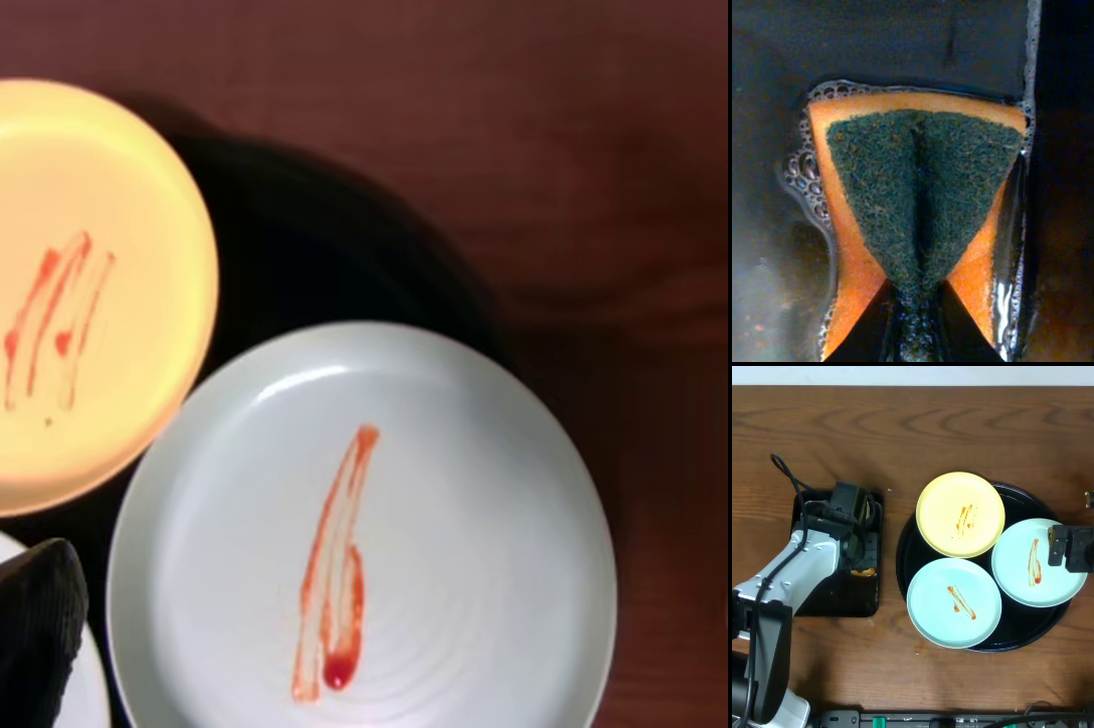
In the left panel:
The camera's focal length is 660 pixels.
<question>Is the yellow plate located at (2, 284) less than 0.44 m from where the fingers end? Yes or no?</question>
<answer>yes</answer>
